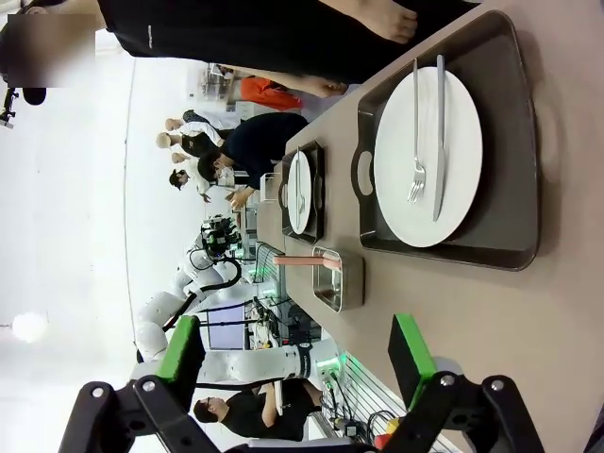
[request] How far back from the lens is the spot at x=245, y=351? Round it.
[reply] 1.1 meters from the camera.
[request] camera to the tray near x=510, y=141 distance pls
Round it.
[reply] Approximately 0.3 meters.
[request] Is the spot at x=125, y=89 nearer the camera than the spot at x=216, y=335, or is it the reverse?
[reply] the spot at x=216, y=335
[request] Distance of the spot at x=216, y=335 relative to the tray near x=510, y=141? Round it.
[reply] Somewhere around 3.1 meters.
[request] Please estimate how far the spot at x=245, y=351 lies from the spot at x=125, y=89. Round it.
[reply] Straight line: 4.2 meters.
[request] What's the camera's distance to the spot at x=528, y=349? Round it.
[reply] Close to 0.3 meters.
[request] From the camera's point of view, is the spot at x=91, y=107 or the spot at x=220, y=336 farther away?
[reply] Probably the spot at x=91, y=107.
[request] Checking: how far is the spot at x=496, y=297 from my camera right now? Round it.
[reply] Its depth is about 0.4 meters.
